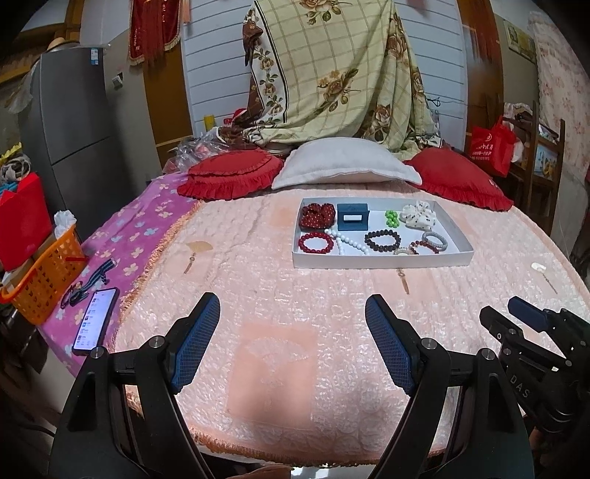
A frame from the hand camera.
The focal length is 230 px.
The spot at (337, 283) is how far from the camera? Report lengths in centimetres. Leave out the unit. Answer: 34.2
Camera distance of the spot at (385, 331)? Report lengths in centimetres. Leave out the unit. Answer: 8.6
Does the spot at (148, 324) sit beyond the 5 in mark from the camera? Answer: Yes.
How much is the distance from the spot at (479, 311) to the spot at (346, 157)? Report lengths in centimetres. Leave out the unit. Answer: 50.9
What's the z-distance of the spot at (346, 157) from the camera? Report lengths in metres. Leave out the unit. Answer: 0.598
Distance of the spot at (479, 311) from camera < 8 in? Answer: No.
